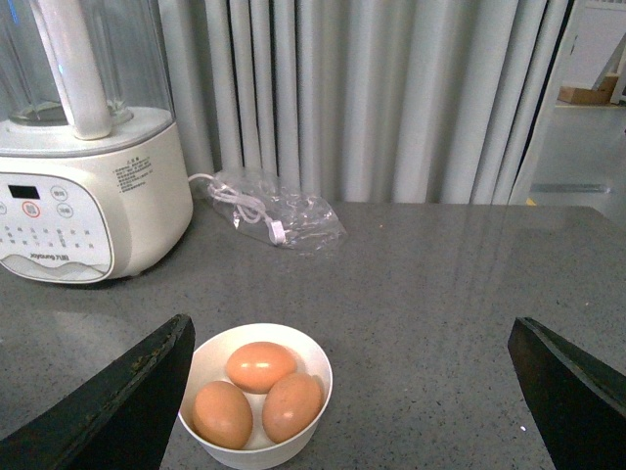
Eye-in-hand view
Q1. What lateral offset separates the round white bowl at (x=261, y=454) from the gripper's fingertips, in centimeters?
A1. left 4.3 centimetres

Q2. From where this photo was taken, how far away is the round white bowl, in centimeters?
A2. approx. 25.6 centimetres

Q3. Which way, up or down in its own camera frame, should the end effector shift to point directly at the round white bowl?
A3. down

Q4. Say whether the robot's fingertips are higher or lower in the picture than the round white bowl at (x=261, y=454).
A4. higher

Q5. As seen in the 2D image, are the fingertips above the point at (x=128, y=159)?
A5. no

